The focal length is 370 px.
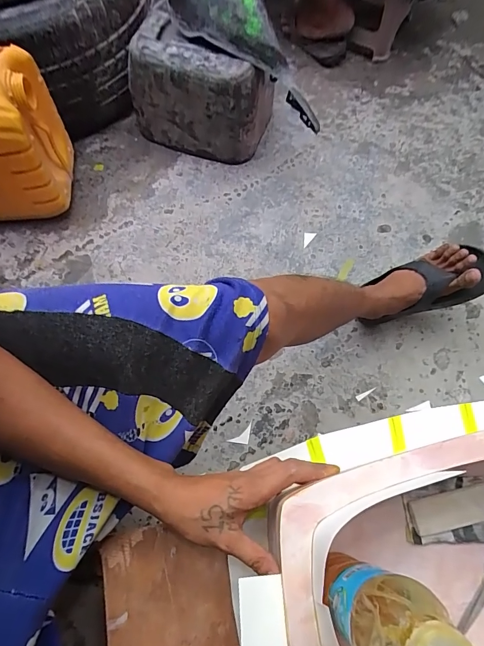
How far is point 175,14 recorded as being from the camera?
2.962 ft

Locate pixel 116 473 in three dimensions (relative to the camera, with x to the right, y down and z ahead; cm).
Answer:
(-11.7, 14.2, 32.4)

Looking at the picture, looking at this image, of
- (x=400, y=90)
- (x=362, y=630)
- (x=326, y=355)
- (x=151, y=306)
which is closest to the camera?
(x=362, y=630)

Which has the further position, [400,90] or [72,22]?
[400,90]

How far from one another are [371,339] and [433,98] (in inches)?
31.40

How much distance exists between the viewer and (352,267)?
0.885 m

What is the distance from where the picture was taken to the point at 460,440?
34.1 centimetres

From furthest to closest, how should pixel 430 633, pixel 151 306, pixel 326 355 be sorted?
pixel 326 355 → pixel 151 306 → pixel 430 633

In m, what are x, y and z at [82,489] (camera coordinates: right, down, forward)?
(-0.166, 0.176, 0.361)

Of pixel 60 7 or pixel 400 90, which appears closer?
pixel 60 7

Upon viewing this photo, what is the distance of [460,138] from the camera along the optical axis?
42.11 inches

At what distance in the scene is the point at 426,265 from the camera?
71.2 cm

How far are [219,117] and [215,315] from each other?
72.3cm

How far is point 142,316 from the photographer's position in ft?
1.163

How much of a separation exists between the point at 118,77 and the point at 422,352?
0.968 m

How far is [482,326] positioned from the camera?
819 millimetres

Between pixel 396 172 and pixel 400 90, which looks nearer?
pixel 396 172

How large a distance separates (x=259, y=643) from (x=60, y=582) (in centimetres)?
19.8

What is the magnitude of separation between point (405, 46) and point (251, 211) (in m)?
0.761

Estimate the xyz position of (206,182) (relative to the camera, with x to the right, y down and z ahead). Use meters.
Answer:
(-0.092, -0.339, 0.985)

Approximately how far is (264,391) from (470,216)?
0.690m

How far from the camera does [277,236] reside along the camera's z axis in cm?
92.2

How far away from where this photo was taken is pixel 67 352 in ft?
1.145
